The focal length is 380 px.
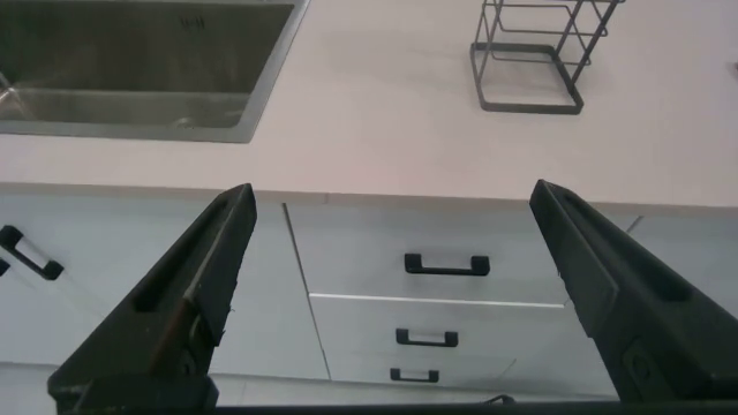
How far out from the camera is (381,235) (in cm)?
43.0

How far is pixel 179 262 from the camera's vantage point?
3.58 inches

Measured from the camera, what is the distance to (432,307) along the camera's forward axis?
58.0 centimetres

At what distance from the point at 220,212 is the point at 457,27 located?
594mm

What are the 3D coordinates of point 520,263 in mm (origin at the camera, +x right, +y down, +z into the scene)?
(191, 64, 470)

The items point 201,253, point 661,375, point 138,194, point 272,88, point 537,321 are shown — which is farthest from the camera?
point 537,321

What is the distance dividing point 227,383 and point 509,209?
3.198 ft

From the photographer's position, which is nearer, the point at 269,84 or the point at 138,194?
the point at 138,194

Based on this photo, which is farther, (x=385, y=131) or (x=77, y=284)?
(x=77, y=284)

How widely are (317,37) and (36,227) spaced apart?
0.449 metres

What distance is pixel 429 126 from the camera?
42.7 centimetres

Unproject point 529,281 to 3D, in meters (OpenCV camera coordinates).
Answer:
(0.219, 0.094, 0.507)

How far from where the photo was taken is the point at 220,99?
0.773 m

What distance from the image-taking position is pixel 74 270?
53.5 centimetres

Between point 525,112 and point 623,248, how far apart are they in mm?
390

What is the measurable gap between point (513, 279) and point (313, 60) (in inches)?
16.05

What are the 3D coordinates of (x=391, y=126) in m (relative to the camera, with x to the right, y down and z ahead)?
(0.026, -0.098, 0.427)

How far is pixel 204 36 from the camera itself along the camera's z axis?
0.704m

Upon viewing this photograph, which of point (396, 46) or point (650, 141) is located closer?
point (650, 141)

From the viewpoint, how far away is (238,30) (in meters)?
0.692

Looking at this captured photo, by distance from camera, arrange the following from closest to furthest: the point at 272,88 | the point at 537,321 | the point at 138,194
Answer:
the point at 138,194 < the point at 272,88 < the point at 537,321

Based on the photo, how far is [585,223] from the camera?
0.106m

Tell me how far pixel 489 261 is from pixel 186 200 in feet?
1.168
